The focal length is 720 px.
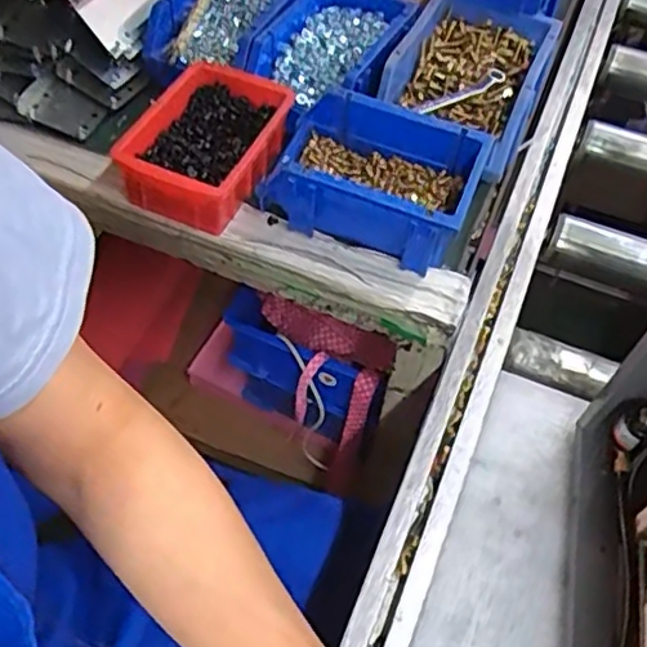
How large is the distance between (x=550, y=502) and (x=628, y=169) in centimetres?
41.7

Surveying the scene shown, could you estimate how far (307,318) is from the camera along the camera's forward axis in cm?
78.0

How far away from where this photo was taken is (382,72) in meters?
0.599

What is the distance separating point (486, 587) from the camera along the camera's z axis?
0.459 m

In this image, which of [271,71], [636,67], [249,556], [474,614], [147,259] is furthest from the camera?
[147,259]

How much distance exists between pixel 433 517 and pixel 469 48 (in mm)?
430

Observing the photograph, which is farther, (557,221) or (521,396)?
(557,221)

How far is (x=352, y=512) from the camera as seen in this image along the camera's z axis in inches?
27.89

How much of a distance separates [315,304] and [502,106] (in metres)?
0.240

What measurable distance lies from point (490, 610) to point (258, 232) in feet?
1.074

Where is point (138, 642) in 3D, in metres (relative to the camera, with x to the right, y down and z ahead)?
(-0.127, 0.219, 0.496)

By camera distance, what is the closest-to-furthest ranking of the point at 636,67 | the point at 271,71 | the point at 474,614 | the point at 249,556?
1. the point at 249,556
2. the point at 474,614
3. the point at 271,71
4. the point at 636,67

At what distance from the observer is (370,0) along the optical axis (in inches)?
26.77

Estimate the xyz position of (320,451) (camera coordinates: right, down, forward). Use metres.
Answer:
(-0.004, 0.154, 0.863)

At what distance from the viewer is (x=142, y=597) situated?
0.378 meters

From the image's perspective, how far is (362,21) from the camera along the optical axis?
0.671 metres

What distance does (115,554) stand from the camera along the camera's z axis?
0.380m

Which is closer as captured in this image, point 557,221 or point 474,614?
point 474,614

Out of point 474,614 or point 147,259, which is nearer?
point 474,614

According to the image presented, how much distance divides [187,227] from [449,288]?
0.703 feet

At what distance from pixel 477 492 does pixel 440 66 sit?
0.386 metres

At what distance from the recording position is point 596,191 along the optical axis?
77.7 centimetres

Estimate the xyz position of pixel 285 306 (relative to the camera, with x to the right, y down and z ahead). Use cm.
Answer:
(-4.2, -1.9, 78.7)
